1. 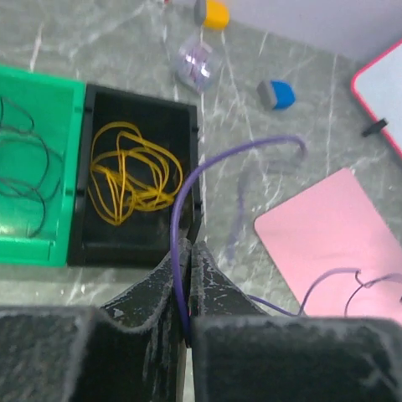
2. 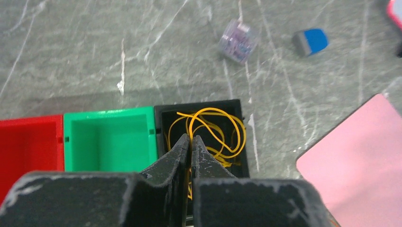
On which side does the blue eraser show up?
Right

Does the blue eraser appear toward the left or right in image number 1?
Right

